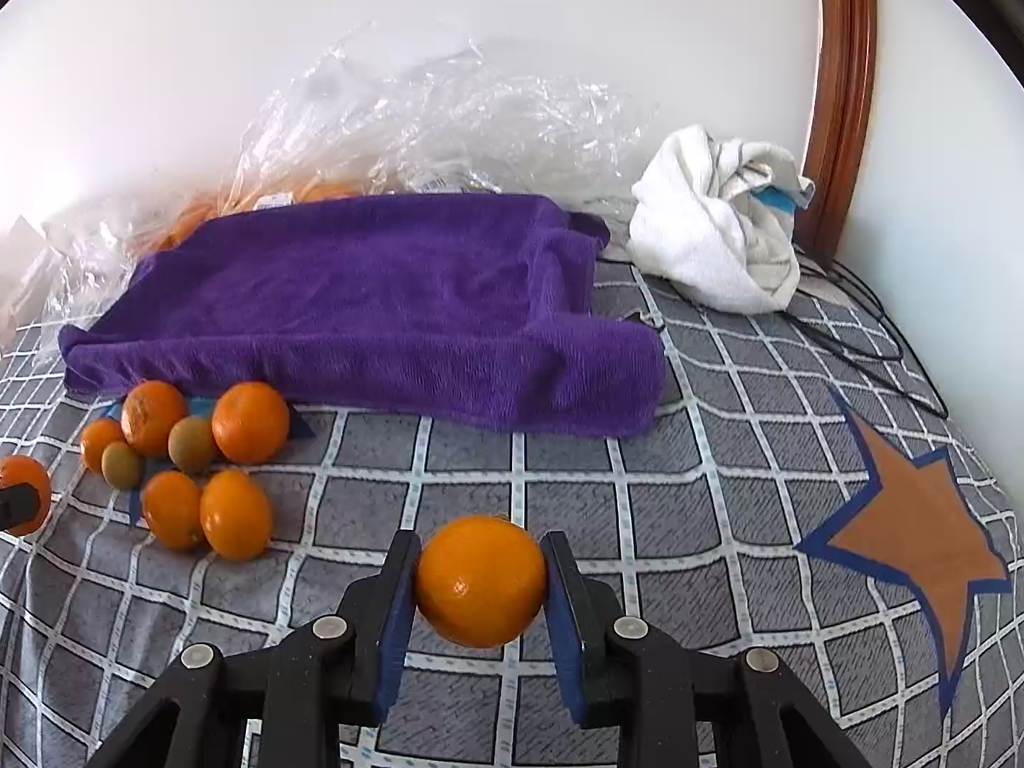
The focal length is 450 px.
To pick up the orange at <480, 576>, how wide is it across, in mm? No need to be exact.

about 30 mm

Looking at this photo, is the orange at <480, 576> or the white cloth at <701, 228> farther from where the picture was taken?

the white cloth

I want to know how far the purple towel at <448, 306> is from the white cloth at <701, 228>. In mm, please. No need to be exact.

about 171 mm

